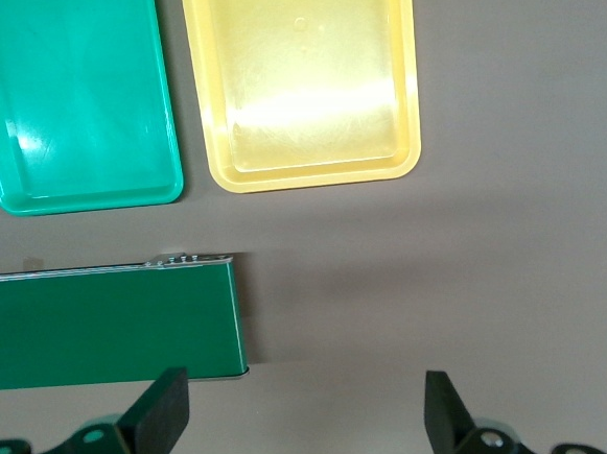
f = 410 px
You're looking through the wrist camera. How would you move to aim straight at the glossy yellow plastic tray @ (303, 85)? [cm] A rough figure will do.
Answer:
It needs 3 cm left and 21 cm up.
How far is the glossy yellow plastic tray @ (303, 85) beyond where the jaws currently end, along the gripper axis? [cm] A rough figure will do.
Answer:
Around 37 cm forward.
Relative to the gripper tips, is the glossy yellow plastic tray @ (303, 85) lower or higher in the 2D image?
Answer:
In the 2D image, the glossy yellow plastic tray @ (303, 85) appears higher than the gripper tips.
